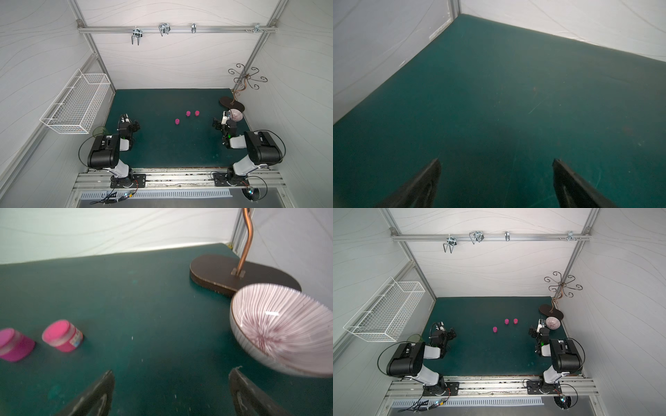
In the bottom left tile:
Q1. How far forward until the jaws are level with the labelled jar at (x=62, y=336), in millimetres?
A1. ~71 millimetres

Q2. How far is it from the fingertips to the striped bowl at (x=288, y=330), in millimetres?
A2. ~178 millimetres

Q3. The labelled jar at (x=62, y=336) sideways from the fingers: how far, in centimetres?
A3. 15.6 centimetres to the left

